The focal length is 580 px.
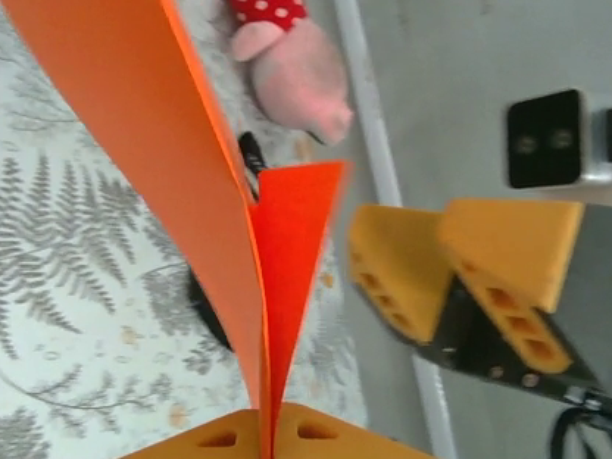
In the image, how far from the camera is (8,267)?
0.27 metres

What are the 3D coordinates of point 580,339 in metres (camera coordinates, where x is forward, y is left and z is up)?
(0.178, -0.080, -0.032)

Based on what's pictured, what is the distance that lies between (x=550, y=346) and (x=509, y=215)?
1.69 inches

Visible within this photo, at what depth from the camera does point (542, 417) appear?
0.72m

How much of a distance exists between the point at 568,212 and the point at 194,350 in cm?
28.5

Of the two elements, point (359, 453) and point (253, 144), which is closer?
point (359, 453)

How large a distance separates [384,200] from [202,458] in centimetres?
68.6

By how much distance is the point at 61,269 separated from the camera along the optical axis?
30.1 centimetres

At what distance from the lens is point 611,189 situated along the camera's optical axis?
9.82 inches

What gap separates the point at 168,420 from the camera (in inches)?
14.21

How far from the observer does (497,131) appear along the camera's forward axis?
2.251 ft

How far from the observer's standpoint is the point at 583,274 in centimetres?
17.8

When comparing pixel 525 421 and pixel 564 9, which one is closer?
pixel 564 9

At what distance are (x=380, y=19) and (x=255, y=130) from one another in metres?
0.28

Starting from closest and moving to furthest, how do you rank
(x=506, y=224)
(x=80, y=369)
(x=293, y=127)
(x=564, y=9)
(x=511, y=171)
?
(x=506, y=224)
(x=511, y=171)
(x=80, y=369)
(x=293, y=127)
(x=564, y=9)

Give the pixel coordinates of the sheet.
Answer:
(115,86)

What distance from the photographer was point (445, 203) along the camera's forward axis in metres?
0.72

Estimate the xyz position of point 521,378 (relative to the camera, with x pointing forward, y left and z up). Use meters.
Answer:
(0.225, -0.080, -0.056)
